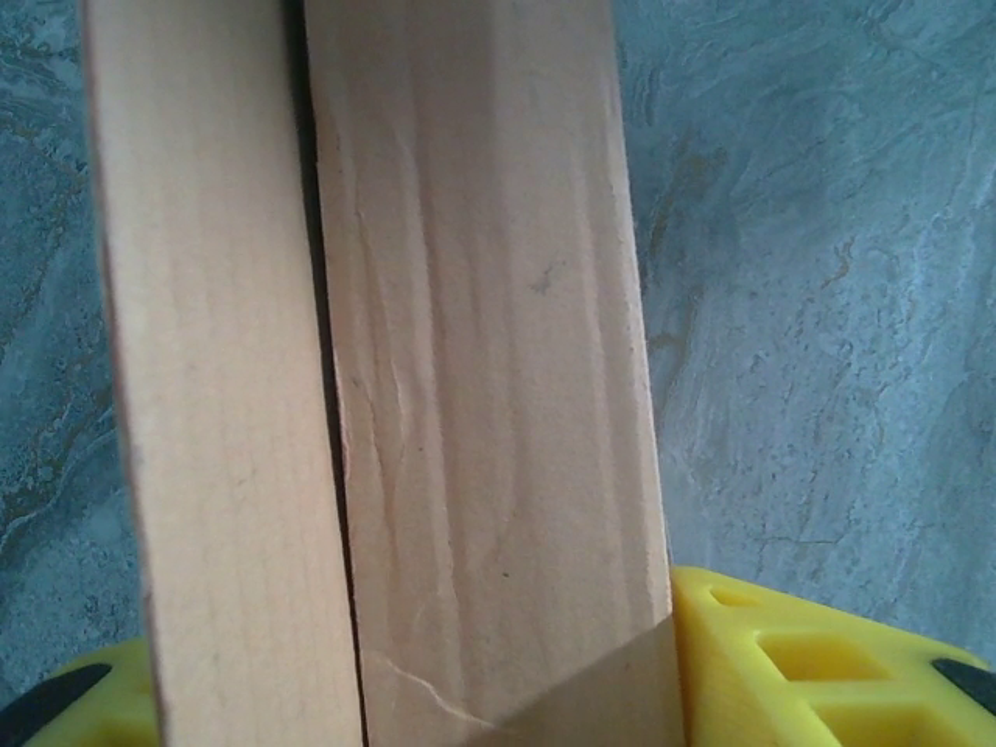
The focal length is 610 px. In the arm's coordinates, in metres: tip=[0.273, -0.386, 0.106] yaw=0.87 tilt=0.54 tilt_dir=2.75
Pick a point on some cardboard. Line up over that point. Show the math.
Cardboard: at (503, 490)
Going straight down, the gripper lands at: (514, 604)
Error right in the image ≈ 0.002 m
Error up in the image ≈ 0.020 m
Image right, in the arm's axes = (cos(yaw), sin(yaw)) = (cos(0.87), sin(0.87)) = (0.645, 0.764)
Image up, in the arm's axes = (-sin(yaw), cos(yaw)) = (-0.764, 0.645)
Move = error right · image right + error up · image up = 0.002 · (0.645, 0.764) + 0.020 · (-0.764, 0.645) = (-0.014, 0.014) m
Goal = tip + move = (0.273, -0.386) + (-0.014, 0.014) = (0.259, -0.372) m
Length of the move = √((-0.014)² + 0.014²) = 0.01980 m
Already lined up (within 0.02 m)? 0.01980 < 0.02, so yes
